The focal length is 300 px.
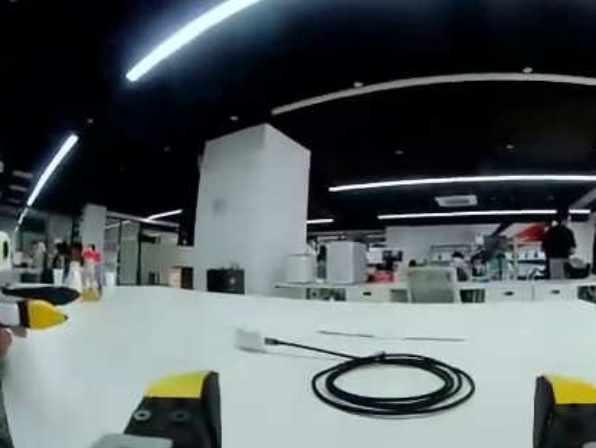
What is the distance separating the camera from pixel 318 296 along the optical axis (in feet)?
10.229

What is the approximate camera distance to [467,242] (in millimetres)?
5147

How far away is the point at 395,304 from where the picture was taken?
1058 millimetres

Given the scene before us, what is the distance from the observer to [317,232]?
632.0 cm

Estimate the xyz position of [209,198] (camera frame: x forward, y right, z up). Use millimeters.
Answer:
(3848, -1167, 343)

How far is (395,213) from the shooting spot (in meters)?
5.674

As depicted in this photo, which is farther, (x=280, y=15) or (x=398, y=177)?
(x=398, y=177)

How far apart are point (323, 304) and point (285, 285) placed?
6.282 ft

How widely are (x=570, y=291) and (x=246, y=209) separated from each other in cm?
334.3

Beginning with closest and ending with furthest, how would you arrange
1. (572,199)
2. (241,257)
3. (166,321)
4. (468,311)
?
(166,321) → (468,311) → (241,257) → (572,199)

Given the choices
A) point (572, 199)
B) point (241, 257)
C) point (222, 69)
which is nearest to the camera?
point (222, 69)

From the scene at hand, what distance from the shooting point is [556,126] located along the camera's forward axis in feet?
8.912

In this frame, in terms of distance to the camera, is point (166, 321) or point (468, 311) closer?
point (166, 321)

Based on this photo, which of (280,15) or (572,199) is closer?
(280,15)

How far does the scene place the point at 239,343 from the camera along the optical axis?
483mm

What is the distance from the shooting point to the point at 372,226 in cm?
574.1

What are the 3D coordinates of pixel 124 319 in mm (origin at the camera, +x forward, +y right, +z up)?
(677, -471, -226)

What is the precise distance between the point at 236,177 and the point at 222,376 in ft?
11.356

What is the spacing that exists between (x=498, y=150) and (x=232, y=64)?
374.9cm

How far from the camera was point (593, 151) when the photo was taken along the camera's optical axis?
287.3 centimetres

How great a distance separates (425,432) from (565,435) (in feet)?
0.555

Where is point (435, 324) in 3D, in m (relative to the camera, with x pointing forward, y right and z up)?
(0.617, 0.309, -0.233)

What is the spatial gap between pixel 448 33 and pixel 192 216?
3.673 metres
